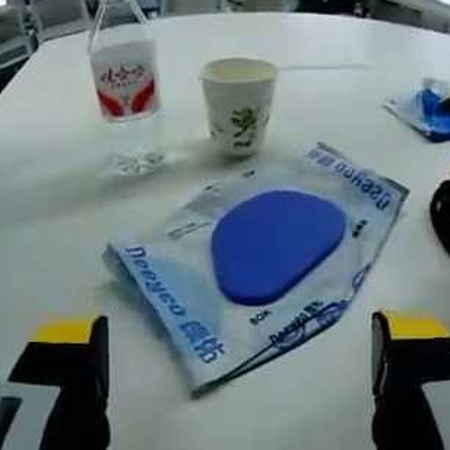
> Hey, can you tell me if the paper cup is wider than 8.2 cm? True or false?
False.
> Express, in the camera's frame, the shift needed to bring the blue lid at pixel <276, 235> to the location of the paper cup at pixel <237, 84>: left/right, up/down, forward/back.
Left by 2.7 cm, up by 11.7 cm, forward by 2.8 cm.
